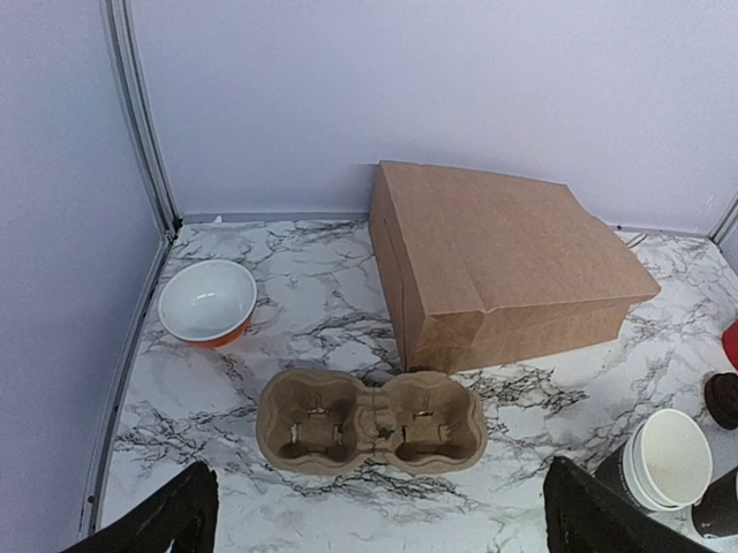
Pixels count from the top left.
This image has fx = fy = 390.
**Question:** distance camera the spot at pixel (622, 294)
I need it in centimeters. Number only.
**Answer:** 37.2

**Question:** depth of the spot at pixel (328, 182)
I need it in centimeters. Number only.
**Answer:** 57.9

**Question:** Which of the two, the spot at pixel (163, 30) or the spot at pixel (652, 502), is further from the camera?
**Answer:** spot at pixel (163, 30)

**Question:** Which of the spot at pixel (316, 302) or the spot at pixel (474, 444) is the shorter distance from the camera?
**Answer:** spot at pixel (474, 444)

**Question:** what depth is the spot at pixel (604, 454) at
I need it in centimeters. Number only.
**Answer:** 36.2

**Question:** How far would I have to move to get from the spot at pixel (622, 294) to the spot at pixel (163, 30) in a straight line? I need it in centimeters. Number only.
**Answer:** 64.1

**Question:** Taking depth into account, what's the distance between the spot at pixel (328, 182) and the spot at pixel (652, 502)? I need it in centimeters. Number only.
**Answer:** 56.9

